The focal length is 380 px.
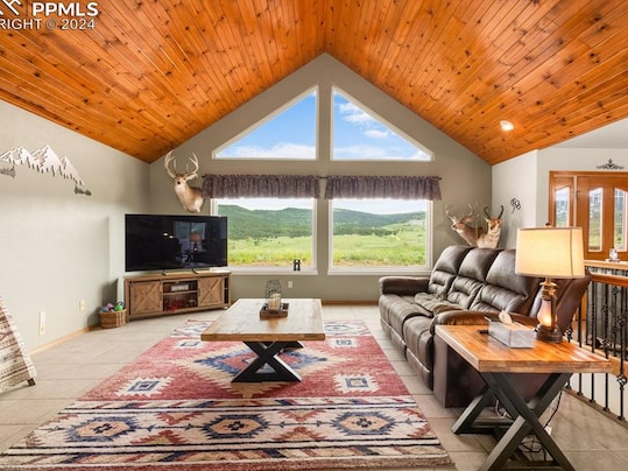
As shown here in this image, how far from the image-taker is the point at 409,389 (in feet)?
9.64

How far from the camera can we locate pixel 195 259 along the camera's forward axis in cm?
587

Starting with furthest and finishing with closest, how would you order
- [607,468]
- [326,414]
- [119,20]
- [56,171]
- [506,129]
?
[506,129]
[56,171]
[119,20]
[326,414]
[607,468]

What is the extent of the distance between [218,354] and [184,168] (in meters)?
3.68

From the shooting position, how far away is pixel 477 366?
1812mm

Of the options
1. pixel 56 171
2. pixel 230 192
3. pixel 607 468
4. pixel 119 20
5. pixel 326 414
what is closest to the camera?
pixel 607 468

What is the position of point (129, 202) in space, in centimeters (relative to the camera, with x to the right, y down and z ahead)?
(-272, -49, 578)

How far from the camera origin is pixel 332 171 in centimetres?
645

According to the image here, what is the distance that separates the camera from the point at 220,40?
14.0 ft

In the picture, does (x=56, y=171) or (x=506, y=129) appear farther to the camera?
(x=506, y=129)

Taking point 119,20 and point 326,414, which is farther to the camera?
point 119,20

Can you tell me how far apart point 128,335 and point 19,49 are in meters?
3.04

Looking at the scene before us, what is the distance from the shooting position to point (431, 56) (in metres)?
4.47

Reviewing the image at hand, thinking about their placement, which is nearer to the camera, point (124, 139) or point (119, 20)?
point (119, 20)

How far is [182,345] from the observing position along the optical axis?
4134mm

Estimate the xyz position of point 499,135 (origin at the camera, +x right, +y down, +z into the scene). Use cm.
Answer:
(261, -140, 534)

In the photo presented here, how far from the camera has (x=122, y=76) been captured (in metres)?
3.89

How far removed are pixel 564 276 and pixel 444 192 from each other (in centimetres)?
460

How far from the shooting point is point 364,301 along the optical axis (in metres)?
6.43

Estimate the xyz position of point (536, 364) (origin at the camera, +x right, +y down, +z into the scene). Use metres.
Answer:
(1.07, 0.62, 1.81)

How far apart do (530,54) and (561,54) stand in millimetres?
270

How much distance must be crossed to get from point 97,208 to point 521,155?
19.3 ft

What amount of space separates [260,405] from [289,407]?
209 mm
